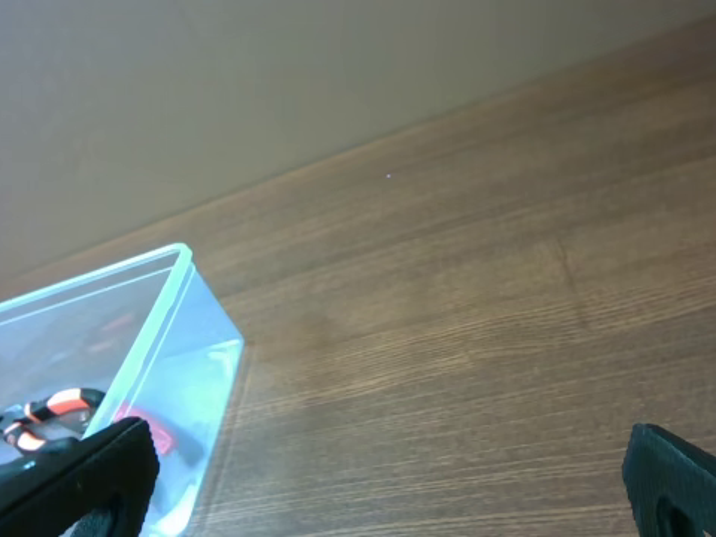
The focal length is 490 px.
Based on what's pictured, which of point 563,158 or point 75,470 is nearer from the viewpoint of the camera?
point 75,470

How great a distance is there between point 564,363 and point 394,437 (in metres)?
0.108

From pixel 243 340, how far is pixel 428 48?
15.19 inches

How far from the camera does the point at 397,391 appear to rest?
0.305 meters

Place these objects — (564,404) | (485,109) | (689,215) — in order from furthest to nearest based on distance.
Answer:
(485,109) → (689,215) → (564,404)

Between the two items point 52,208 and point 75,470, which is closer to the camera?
point 75,470

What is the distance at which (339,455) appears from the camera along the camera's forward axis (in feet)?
0.945

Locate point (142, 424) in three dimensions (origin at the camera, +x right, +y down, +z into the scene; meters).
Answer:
(-0.041, 0.030, 0.095)

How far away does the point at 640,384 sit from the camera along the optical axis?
0.243 meters

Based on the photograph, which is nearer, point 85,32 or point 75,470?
point 75,470

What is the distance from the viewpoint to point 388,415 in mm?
296

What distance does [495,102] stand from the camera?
0.558 meters

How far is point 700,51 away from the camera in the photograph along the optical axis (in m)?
0.461

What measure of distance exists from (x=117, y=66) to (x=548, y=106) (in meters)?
0.493

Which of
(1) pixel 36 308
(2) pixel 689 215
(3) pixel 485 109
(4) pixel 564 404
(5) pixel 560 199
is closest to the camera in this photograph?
(4) pixel 564 404

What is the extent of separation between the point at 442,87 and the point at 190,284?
397mm

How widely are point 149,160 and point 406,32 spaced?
1.209 feet

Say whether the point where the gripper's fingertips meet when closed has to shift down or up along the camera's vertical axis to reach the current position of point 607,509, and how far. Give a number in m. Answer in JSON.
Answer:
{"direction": "down", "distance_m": 0.073}

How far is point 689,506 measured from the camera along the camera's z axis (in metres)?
0.072

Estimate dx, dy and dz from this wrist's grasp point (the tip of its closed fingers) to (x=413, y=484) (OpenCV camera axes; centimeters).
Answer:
(2.4, 8.0, 16.1)

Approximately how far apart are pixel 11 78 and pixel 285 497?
598 millimetres

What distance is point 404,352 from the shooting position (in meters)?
0.328

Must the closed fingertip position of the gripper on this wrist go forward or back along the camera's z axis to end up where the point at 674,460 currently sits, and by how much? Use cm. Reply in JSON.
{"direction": "back", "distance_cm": 1.9}

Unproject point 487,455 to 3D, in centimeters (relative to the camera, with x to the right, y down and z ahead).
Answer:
(6.8, 9.9, 25.0)

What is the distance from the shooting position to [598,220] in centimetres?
34.6

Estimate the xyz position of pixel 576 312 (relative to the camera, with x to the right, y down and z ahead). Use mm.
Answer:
(137, 27, 293)

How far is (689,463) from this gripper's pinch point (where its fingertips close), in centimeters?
5.1
